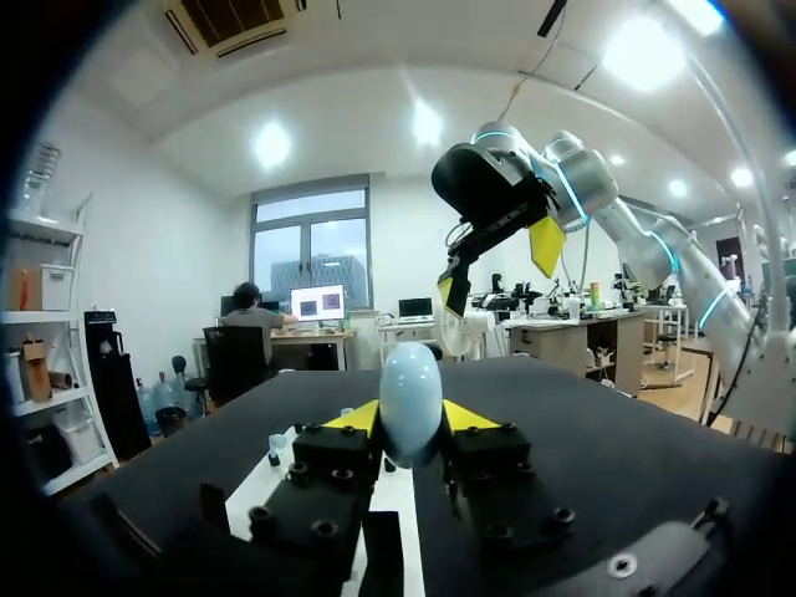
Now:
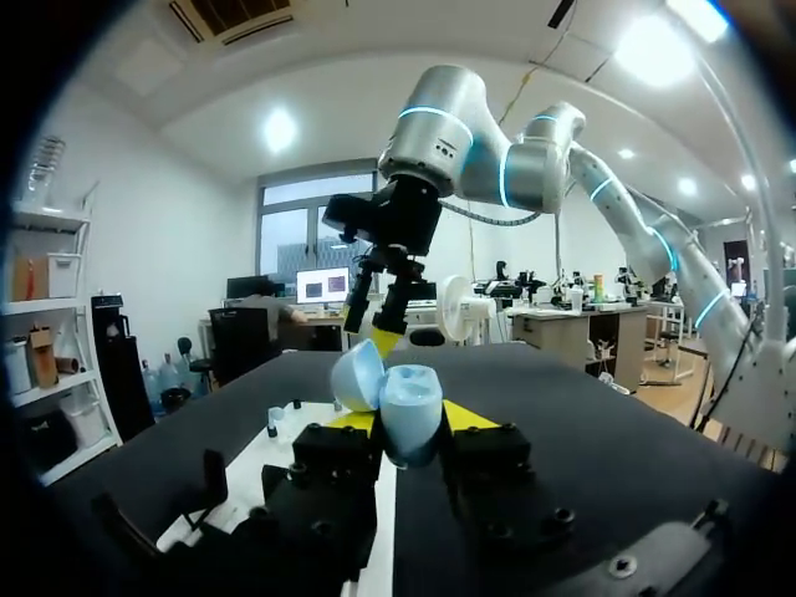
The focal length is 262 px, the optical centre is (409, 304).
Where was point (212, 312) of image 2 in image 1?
[206, 331]
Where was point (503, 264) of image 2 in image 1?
[498, 276]
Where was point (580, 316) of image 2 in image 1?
[578, 325]
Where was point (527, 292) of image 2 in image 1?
[524, 304]
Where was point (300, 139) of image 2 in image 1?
[293, 155]
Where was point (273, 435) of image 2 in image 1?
[275, 464]
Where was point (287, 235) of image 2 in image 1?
[281, 253]
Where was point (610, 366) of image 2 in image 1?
[610, 373]
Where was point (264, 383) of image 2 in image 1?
[262, 405]
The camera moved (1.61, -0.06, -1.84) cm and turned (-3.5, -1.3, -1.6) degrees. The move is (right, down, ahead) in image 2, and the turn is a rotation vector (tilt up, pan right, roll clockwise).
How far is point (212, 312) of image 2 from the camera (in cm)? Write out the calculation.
Same point in image 1: (206, 331)
Lens distortion: too large to triangulate
Depth: about 135.1 cm
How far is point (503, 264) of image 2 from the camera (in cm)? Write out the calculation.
Same point in image 1: (498, 276)
Lens distortion: small
Without the rotation = (498, 276) rotated by (3.5, 1.3, 1.6) degrees = (506, 262)
Parallax in x = 506 - 503 = 3 px, too small to triangulate
Depth: about 197.7 cm
